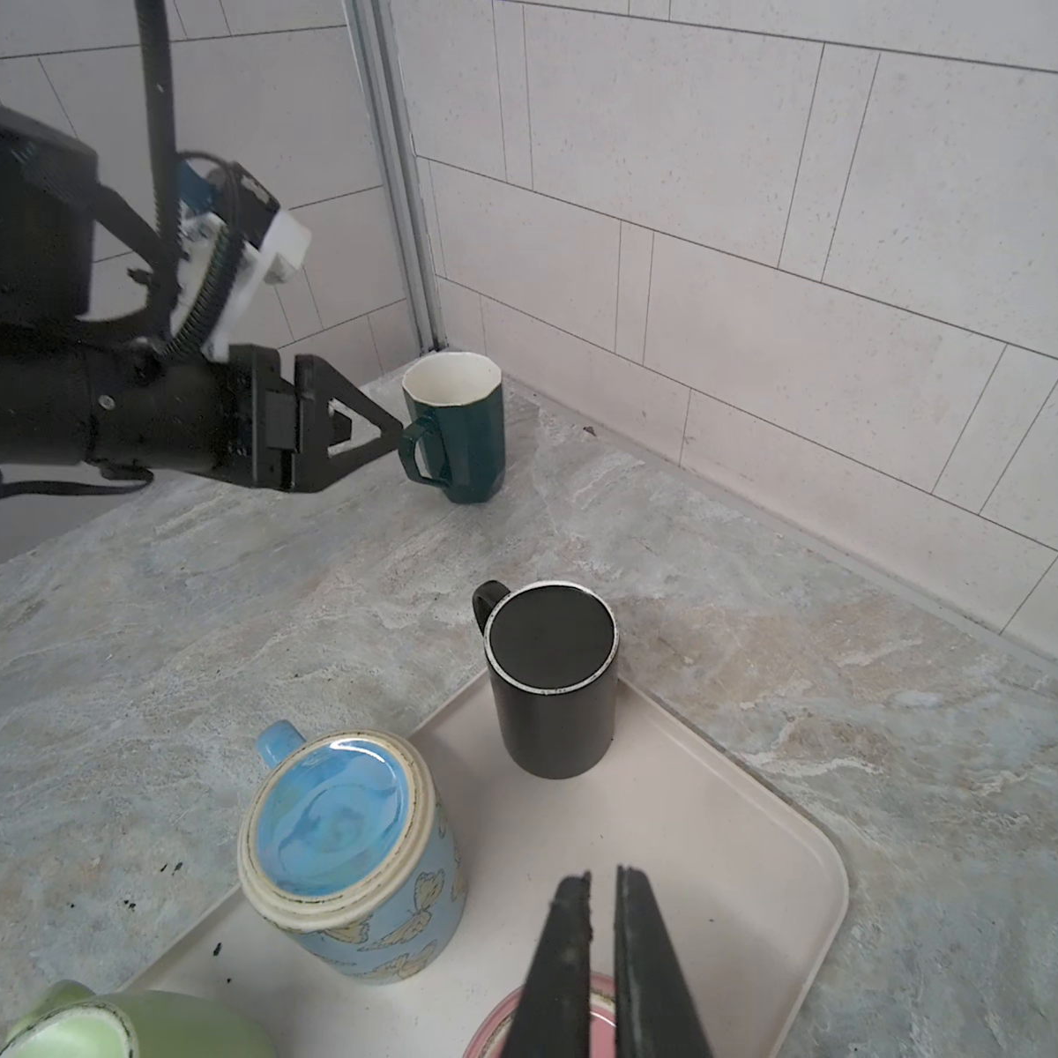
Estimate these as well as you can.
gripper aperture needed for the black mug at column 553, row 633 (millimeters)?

73

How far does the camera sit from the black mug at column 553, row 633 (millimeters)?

355

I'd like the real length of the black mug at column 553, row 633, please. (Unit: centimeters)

11.9

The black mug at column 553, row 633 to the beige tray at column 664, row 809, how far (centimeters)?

13.2

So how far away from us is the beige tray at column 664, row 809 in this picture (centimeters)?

38.3

